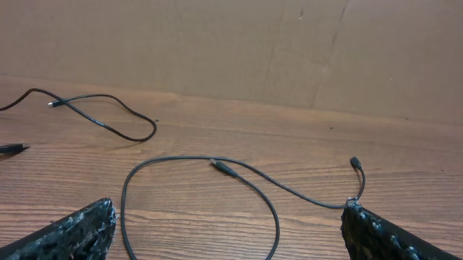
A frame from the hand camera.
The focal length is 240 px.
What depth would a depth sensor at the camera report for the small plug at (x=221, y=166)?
37.2 cm.
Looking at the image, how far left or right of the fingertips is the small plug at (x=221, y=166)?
Left by 1.8 cm.
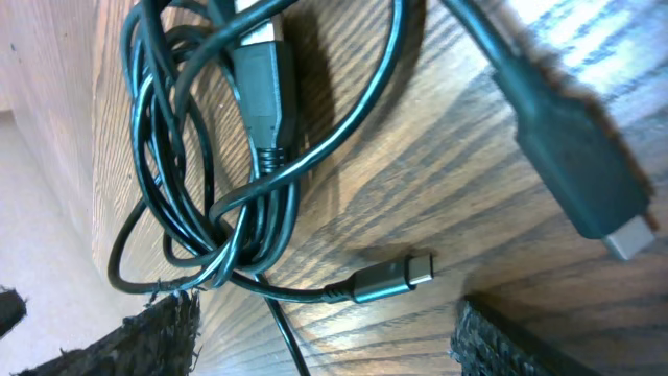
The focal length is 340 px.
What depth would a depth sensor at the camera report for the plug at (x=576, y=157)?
6.2 cm.
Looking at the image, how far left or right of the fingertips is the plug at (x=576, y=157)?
Right by 4.6 cm.
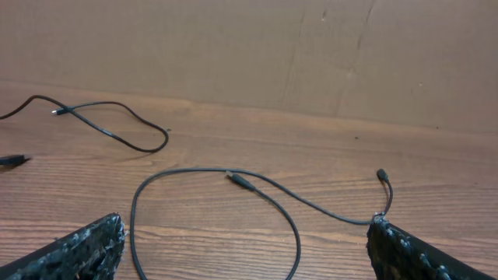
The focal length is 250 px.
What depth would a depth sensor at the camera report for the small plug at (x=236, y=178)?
37.3 cm.
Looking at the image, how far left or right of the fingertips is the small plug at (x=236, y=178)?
Left by 2.0 cm.
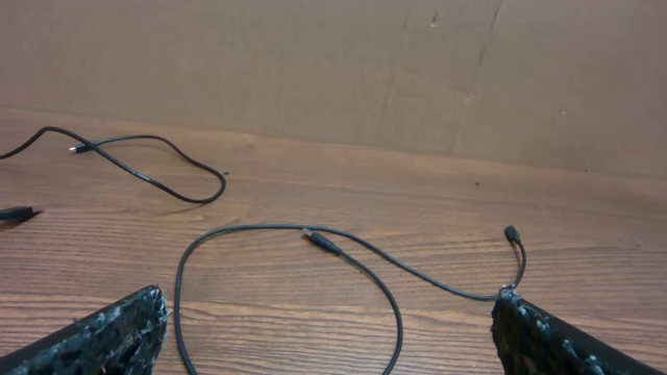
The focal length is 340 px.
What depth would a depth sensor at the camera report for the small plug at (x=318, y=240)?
37.1 cm.
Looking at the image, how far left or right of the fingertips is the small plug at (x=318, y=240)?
Left by 1.8 cm.
